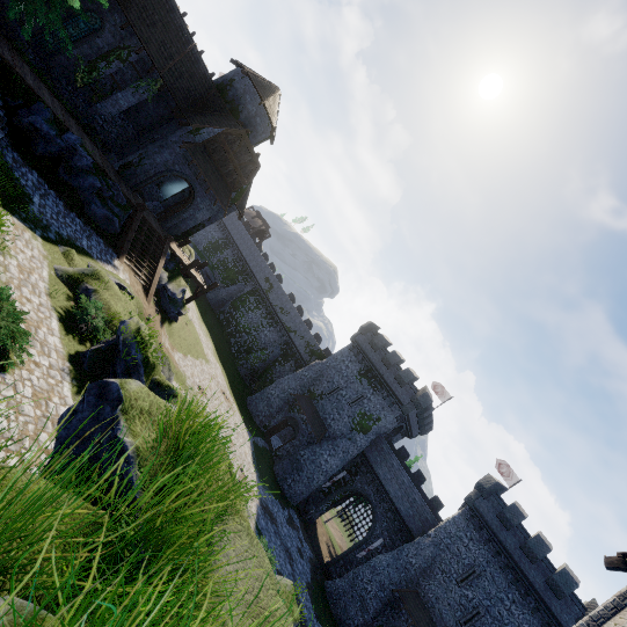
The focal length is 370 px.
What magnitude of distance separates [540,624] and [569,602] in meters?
2.67

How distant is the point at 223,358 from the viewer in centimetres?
4246

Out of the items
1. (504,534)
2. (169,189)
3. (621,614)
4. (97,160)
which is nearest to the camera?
(621,614)

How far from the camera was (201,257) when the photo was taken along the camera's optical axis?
55.7 m

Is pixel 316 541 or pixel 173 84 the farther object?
pixel 316 541

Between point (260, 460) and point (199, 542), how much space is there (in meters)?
33.2

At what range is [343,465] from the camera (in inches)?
1461

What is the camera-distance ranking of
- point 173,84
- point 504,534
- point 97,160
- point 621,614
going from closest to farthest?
point 621,614 → point 97,160 → point 173,84 → point 504,534

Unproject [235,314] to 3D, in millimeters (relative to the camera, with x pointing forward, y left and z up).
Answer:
(54391, 11129, -223)

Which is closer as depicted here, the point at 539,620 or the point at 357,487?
the point at 539,620

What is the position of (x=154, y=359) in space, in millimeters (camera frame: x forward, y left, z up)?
(14188, 5903, -1748)

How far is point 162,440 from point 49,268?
13.8m

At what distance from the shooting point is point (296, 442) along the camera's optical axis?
38.6m

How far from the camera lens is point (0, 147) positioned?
55.8ft

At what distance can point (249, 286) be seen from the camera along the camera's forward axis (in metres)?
56.6

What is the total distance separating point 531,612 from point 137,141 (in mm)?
44903

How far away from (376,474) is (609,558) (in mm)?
30150

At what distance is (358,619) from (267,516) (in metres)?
11.6

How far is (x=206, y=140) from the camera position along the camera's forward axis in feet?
87.1

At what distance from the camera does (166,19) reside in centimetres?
2427

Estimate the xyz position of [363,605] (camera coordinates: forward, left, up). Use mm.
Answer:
(29078, -4003, -23222)

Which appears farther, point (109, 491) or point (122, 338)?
point (122, 338)

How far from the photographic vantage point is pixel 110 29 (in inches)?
900
